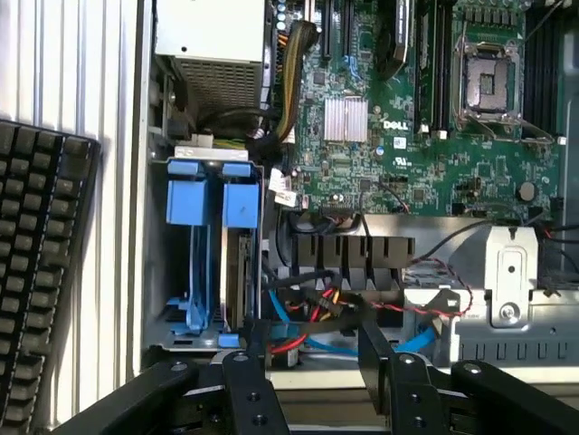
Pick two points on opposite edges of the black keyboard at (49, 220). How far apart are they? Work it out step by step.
Actual span ≈ 25.3 cm
Edge pixels: (49, 131), (49, 386)
Apparent span = 386 - 131 = 255 px
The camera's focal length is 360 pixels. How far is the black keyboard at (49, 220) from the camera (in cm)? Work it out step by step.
Distance from the camera = focal length × actual span / apparent span = 360 × 25.3 / 255 = 35.7 cm
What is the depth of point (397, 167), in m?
0.374
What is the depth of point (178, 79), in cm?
24.1
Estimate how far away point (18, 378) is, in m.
0.329
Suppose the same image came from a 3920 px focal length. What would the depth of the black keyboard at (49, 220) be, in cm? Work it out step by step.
Distance from the camera = focal length × actual span / apparent span = 3920 × 25.3 / 255 = 388.9 cm
